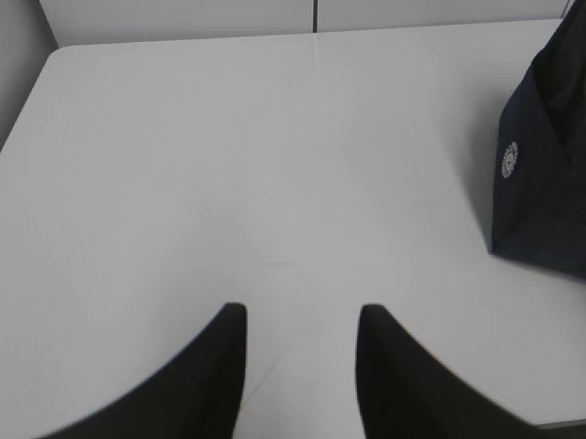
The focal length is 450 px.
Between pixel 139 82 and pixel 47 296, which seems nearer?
pixel 47 296

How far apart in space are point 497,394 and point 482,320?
60 mm

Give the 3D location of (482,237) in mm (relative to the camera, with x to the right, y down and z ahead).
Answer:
(181, 31, 432)

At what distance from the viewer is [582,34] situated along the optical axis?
37.0cm

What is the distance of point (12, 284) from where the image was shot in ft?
1.305

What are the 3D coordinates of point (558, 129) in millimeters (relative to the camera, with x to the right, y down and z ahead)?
(208, -59, 356)

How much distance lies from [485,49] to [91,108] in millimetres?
554

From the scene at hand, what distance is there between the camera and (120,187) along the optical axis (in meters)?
0.477

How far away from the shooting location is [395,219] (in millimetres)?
448

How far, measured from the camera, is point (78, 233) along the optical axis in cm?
43.6

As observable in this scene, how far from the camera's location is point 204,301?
38.6 cm

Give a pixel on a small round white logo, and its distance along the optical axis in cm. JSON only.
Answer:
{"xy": [509, 158], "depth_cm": 42.2}

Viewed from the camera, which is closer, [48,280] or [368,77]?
[48,280]

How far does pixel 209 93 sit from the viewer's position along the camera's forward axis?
592mm

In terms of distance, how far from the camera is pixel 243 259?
0.415 metres

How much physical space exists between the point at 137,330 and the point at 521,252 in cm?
33.3

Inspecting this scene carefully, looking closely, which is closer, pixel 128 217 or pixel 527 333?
pixel 527 333

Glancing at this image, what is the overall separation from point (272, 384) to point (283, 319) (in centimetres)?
5.3
